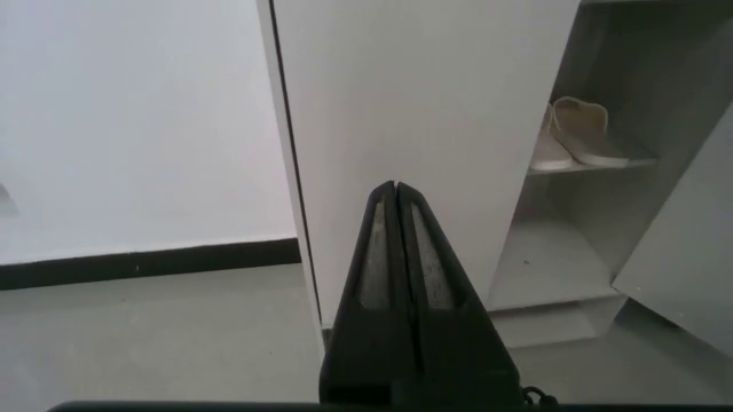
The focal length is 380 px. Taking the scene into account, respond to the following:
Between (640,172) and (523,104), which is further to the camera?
(640,172)

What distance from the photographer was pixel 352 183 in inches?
13.55

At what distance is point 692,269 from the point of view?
45.7 cm

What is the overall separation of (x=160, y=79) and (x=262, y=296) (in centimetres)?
40.1

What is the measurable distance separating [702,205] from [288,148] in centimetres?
45.9

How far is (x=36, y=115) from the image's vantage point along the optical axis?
0.534 m

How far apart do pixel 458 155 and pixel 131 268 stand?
0.675 metres

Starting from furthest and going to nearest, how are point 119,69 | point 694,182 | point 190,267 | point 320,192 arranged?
point 190,267
point 119,69
point 694,182
point 320,192

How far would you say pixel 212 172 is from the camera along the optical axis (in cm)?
61.8

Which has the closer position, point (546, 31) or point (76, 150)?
point (546, 31)

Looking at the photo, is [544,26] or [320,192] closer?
[544,26]

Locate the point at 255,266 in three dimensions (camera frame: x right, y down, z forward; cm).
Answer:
(-21.5, 11.1, 74.8)

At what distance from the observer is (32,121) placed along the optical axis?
53.9 centimetres

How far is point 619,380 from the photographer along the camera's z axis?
585 mm

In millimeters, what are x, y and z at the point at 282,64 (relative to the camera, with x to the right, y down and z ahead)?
(-58, -104, 268)

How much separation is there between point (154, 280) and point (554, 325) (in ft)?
2.447

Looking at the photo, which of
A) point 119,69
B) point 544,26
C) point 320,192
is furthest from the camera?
point 119,69

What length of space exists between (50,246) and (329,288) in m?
0.578

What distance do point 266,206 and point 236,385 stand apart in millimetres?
294

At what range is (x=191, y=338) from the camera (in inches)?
25.42

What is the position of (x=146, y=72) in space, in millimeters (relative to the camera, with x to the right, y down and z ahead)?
(-299, -188, 513)

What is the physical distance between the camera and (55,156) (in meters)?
0.574

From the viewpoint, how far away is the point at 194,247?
27.87 inches
